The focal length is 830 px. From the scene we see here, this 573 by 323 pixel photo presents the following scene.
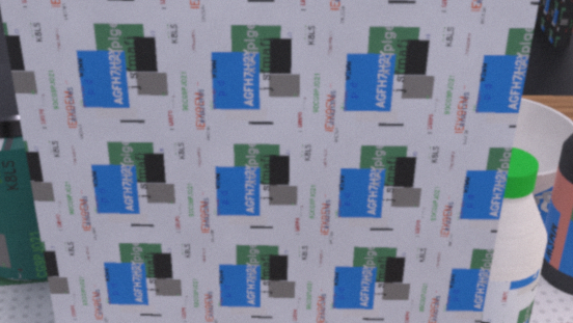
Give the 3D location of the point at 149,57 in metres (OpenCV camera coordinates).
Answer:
(-0.052, -0.040, 0.316)

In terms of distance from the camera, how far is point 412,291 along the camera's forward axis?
1.238 feet

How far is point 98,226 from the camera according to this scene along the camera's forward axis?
0.36 metres

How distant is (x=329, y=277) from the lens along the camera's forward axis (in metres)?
0.37

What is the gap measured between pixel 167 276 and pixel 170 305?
17mm

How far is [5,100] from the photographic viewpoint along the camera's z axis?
50.8 cm

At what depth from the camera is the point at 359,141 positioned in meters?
0.34

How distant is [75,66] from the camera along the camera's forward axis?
1.045 ft

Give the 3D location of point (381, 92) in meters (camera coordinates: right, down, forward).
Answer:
(0.037, -0.027, 0.324)

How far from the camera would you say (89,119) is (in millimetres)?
331

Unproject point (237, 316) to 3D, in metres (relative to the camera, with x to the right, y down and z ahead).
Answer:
(-0.023, 0.072, 0.386)

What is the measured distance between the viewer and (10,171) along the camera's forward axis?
1.657 feet

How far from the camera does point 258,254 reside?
36.7cm

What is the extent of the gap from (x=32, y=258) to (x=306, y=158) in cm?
27.4
